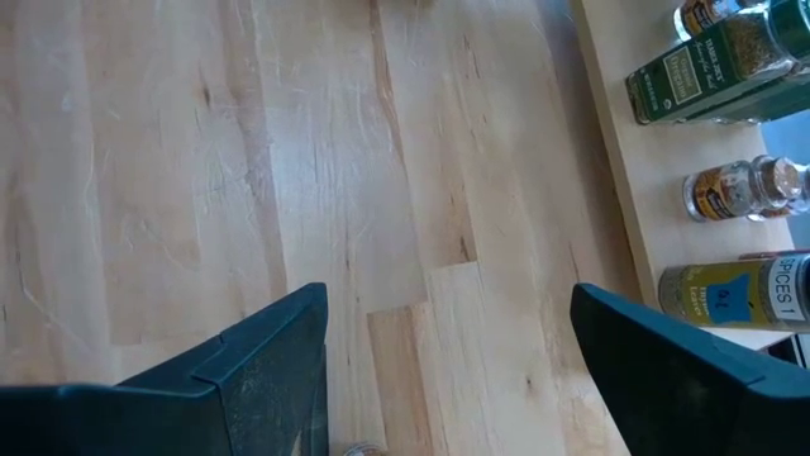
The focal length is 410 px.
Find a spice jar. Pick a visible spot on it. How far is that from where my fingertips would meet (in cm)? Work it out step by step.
Where the fingertips would meet: pixel (451, 298), depth ≈ 10.9 cm
Spice jar: pixel (743, 188), depth ≈ 28.9 cm
Forward = object depth − fingertip depth = 28.9 − 10.9 = 18.0 cm
Right of the fingertips ≈ 22.5 cm
Down from the fingertips ≈ -4.7 cm
Straight-line distance = √(forward² + right² + down²) = √(18.0² + 22.5² + (-4.7)²) = 29.2 cm
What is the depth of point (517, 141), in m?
0.32
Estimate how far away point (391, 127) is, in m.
0.28
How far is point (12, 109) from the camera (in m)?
0.20
